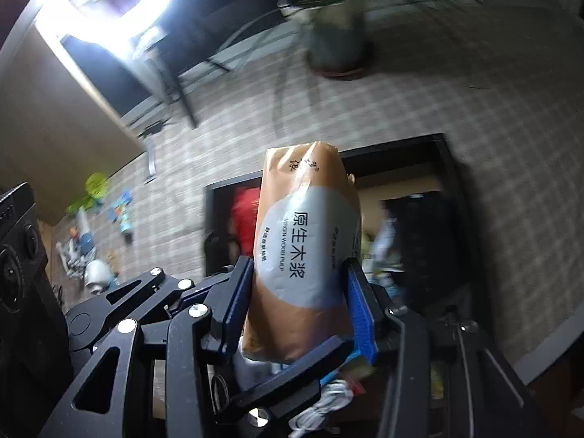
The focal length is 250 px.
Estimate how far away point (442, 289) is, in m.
0.20
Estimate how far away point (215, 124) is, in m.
0.43
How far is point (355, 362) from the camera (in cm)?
20.1
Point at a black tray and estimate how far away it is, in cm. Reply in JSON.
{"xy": [446, 159], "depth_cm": 26.7}
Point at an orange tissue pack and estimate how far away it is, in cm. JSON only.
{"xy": [306, 248], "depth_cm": 10.1}
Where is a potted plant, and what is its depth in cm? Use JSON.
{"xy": [337, 29], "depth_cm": 32.3}
